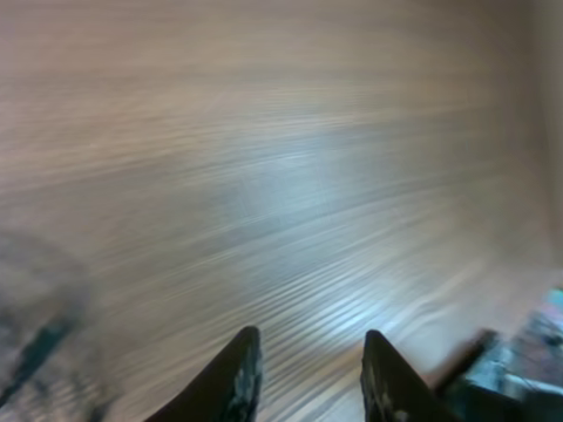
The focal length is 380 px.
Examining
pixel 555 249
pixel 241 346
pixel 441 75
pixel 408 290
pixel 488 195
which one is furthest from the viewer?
pixel 555 249

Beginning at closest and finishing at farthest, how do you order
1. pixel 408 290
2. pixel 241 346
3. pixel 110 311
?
pixel 241 346
pixel 110 311
pixel 408 290

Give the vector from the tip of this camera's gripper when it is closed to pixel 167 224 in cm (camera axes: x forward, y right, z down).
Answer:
(17.8, -8.7, -2.5)

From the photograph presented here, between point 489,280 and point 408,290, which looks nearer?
point 408,290

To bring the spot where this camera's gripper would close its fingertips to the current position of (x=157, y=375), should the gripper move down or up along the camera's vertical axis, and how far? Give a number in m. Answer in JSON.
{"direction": "down", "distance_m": 0.080}

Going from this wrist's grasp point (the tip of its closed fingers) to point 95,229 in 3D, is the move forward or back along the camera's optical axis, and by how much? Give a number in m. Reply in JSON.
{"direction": "forward", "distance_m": 0.152}

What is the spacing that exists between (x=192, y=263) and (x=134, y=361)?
74 millimetres

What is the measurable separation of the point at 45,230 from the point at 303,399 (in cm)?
25.2

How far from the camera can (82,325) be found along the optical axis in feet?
0.798

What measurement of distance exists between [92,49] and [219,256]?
16.0 centimetres

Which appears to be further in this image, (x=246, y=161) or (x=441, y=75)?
(x=441, y=75)

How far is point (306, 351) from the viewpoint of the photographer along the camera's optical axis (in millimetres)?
348

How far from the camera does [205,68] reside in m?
0.288

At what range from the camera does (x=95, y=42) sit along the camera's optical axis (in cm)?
24.6

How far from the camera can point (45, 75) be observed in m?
0.232

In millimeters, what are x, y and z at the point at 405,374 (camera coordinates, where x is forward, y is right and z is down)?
(67, 22, 30)

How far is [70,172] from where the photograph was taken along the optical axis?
239mm

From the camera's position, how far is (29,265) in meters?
0.228

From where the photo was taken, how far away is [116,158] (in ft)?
0.833

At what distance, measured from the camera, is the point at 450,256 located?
491 mm

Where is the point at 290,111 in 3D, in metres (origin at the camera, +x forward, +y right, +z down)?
(0.334, 0.008, -0.087)

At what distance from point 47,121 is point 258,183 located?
14.7 centimetres

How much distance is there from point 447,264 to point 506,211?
19.3 cm

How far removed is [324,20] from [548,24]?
61.6cm

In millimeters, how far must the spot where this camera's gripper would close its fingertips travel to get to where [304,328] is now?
262

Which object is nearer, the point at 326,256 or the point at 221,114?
the point at 221,114

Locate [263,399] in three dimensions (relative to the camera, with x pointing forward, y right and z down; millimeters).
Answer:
(320, -15, 158)
